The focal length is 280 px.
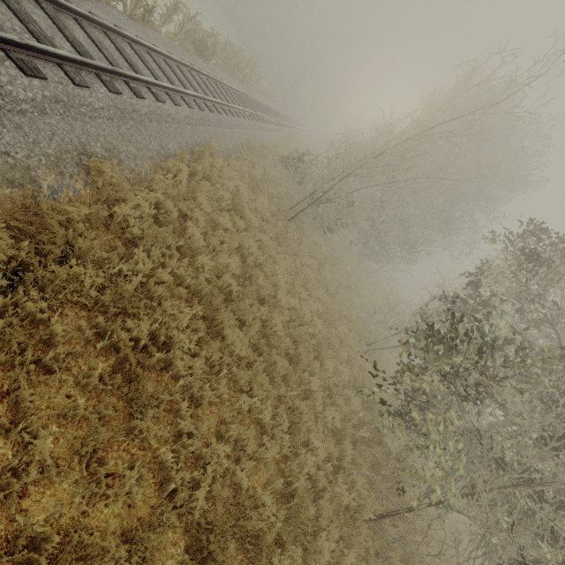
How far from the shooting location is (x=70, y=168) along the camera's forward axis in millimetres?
4695

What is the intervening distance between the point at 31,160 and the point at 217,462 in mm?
5374

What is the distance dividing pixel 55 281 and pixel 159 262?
92.1 inches

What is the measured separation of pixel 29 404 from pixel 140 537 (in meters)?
1.87

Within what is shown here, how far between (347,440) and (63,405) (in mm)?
6649

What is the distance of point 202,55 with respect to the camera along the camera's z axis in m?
16.0

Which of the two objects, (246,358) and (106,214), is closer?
(106,214)

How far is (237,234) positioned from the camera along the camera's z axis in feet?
28.0

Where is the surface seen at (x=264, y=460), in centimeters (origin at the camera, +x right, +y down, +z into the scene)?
(-34, 331, 526)

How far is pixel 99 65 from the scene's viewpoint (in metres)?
6.05

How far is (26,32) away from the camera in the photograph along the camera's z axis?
5094mm

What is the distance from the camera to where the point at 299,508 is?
16.8 ft

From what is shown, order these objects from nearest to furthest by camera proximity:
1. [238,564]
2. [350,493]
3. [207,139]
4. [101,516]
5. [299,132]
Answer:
[101,516] → [238,564] → [350,493] → [207,139] → [299,132]

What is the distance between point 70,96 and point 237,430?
267 inches

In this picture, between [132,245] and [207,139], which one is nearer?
[132,245]

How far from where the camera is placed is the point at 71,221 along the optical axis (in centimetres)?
465

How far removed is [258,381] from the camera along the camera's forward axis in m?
6.04

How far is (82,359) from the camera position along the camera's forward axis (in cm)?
380

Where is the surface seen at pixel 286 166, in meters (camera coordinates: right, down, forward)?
(0.28, -8.07, 19.64)

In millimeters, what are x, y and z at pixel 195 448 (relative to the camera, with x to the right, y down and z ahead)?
(-1266, 2410, 4113)

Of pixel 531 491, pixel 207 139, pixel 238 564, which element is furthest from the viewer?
pixel 207 139

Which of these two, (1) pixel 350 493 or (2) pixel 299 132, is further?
(2) pixel 299 132
